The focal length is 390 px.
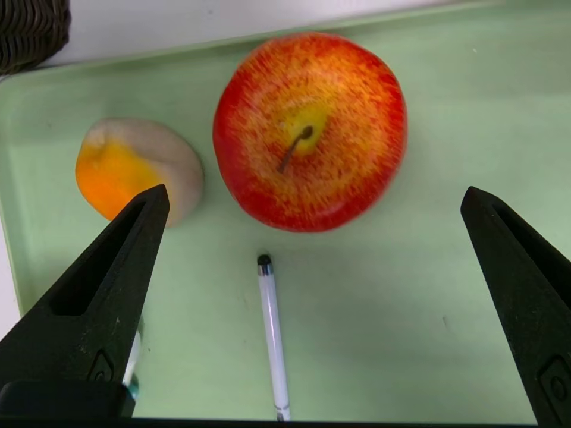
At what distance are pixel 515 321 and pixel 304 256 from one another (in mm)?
132

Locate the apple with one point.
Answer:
(310, 131)

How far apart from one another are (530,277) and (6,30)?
0.226m

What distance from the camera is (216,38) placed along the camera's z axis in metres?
0.203

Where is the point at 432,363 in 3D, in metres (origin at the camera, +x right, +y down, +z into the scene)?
(0.078, 0.080, 0.205)

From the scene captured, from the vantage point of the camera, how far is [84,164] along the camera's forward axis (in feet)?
0.592

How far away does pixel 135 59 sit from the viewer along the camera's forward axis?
211mm

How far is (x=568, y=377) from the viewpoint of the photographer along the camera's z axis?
0.069 meters

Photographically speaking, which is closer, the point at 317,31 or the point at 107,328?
the point at 107,328

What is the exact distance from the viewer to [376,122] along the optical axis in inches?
5.03

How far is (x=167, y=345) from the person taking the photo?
245 mm

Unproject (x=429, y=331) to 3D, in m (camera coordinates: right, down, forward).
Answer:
(0.075, 0.062, 0.203)

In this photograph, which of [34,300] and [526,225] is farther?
[34,300]

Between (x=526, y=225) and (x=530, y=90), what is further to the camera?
(x=530, y=90)

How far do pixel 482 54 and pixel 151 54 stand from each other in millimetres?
166

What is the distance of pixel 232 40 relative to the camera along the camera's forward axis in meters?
0.197

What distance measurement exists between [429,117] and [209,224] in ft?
0.428

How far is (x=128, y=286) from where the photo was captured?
8.6 centimetres
